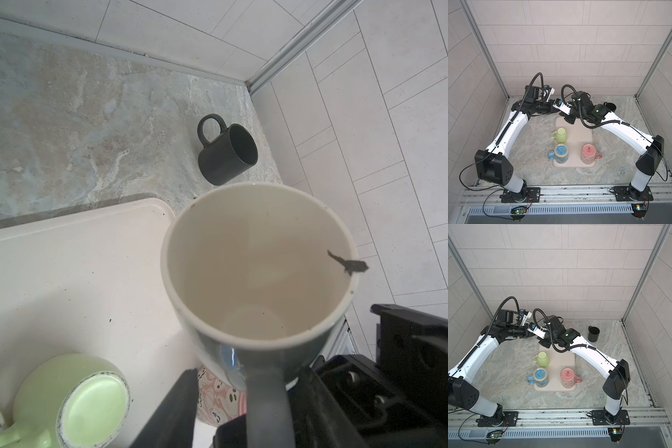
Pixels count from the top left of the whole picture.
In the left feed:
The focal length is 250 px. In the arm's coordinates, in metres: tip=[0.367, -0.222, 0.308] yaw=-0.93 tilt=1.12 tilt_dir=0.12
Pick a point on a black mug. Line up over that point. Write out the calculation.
Black mug: at (227, 155)
Going straight down, the gripper lands at: (245, 383)
Gap right in the picture ≈ 0.163 m (as if seen from straight overhead; perspective puts the point's pixel left of the landing spot)
Gap up in the picture ≈ 0.337 m
Picture right, in the arm's axes = (cos(yaw), sin(yaw)) = (cos(-0.93), sin(-0.93)) = (0.598, -0.802)
Picture up, in the arm's axes = (-sin(yaw), cos(yaw)) = (0.802, 0.598)
Move = gap right × picture right + gap up × picture up = 0.163 × (0.598, -0.802) + 0.337 × (0.802, 0.598) = (0.368, 0.071) m
Target = tip + move = (0.367, -0.222) + (0.368, 0.071) = (0.735, -0.151) m
Length of the move = √(0.368² + 0.071²) = 0.375 m
Lined up before moving (within 0.02 m)? 0.375 ≥ 0.02, so no
